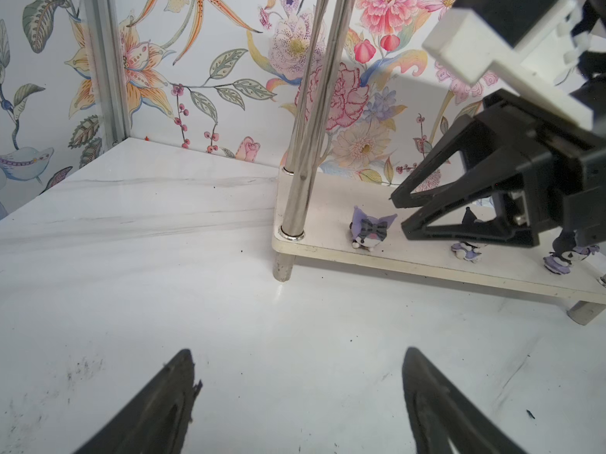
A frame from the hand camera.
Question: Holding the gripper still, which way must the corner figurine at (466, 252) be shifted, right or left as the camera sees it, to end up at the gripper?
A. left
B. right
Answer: A.

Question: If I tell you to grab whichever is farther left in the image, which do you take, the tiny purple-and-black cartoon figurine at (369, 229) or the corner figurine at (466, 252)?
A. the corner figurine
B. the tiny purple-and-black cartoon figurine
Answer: B.

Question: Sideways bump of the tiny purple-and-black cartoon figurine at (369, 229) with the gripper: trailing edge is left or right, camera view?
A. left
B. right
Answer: A.

